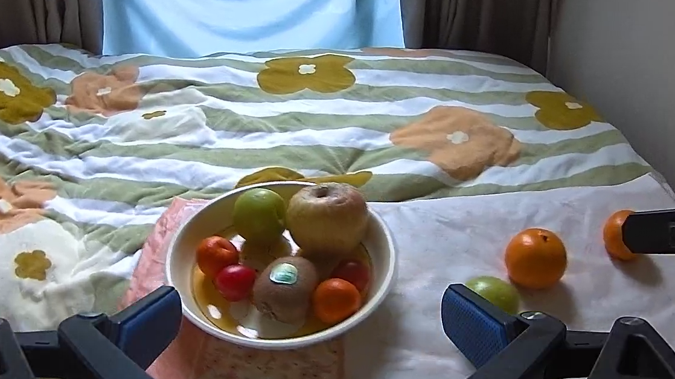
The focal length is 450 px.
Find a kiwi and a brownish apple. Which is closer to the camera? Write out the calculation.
Kiwi: at (285, 286), depth ≈ 33.6 cm
Brownish apple: at (328, 217), depth ≈ 37.2 cm
Comparison: 33.6 < 37.2
Answer: kiwi
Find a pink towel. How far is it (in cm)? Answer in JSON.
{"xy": [254, 374], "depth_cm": 31.7}
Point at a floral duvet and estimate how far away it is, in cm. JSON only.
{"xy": [260, 114], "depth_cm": 103.7}
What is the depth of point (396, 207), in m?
0.474
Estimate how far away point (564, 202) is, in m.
0.475
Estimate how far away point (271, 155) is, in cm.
91.1
